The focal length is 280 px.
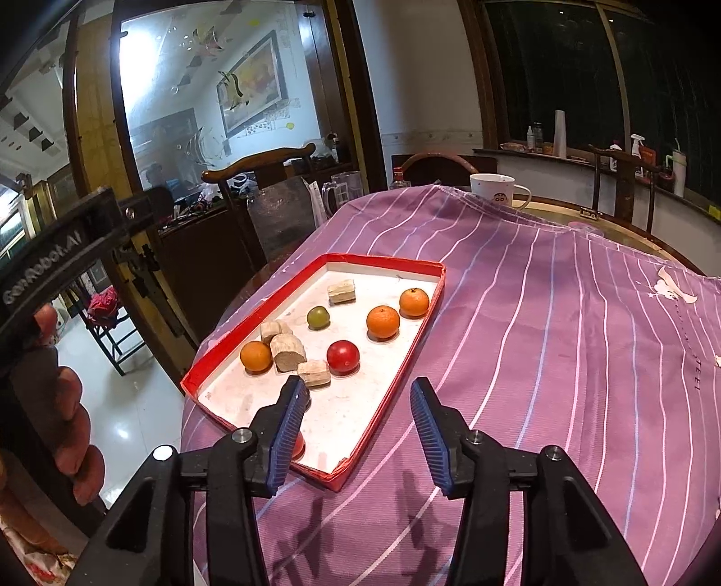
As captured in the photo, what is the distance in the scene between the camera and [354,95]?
55.90 inches

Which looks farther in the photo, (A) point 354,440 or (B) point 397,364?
(B) point 397,364

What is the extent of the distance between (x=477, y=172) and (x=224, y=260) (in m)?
1.516

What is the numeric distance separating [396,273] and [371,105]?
5.520 feet

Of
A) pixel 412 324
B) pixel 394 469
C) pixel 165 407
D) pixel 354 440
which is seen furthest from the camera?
pixel 165 407

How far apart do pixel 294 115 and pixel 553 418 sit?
1.781m

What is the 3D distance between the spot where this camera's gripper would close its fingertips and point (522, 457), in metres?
0.082

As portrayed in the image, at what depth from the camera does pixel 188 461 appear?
0.063 meters

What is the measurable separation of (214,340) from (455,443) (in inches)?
15.53

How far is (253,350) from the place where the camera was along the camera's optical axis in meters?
0.276

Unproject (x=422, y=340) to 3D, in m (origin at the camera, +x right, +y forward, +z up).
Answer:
(0.070, 0.287, -0.031)

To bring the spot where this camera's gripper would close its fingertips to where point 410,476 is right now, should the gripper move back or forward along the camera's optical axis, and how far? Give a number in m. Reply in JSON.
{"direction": "forward", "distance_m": 0.044}

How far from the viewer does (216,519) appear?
42 millimetres

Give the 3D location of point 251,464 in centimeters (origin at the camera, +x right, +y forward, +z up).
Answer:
(-2.9, 6.5, -4.3)

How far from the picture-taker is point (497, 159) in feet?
4.364

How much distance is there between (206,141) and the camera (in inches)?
40.85

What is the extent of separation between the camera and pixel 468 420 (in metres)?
0.200

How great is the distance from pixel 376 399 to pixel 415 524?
0.117 meters

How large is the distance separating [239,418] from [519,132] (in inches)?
74.13

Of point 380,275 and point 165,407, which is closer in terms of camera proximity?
point 380,275

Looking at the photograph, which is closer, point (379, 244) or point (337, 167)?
point (379, 244)

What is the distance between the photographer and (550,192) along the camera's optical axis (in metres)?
1.193

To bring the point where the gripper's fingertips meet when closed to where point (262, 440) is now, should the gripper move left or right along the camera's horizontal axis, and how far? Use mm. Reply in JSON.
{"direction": "left", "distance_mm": 30}

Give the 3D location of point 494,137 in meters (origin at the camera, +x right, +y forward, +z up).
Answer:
(0.825, 1.260, 1.033)

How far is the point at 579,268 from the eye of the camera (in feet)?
1.056

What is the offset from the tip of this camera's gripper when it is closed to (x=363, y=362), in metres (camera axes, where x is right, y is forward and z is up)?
(0.006, 0.148, -0.015)

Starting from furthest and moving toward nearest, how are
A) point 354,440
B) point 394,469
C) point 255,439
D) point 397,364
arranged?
1. point 397,364
2. point 354,440
3. point 394,469
4. point 255,439
